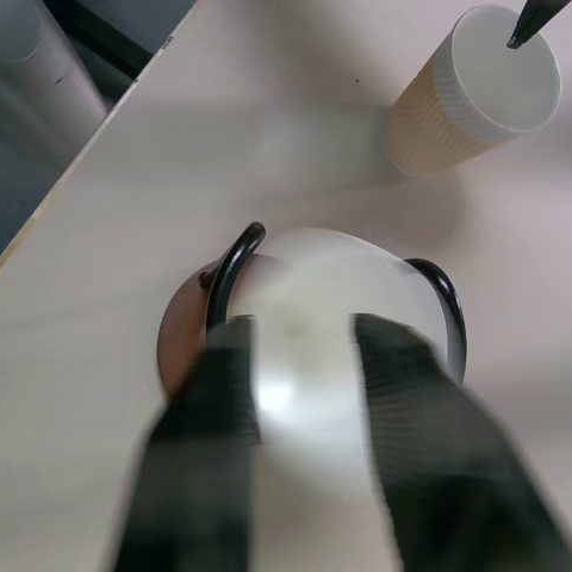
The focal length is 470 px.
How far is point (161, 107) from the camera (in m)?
0.278
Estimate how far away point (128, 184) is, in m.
0.264
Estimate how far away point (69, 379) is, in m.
0.239
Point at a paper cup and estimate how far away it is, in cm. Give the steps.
Location: (457, 124)
Edge pixels: (424, 66), (516, 136)
Size in the image = √((516 − 424)² + (136 − 66)²) = 116 px
Actual size ≈ 6.2 cm
Distance from the camera = focal length × actual size / size in the image = 470 × 6.2 / 116 = 25.1 cm
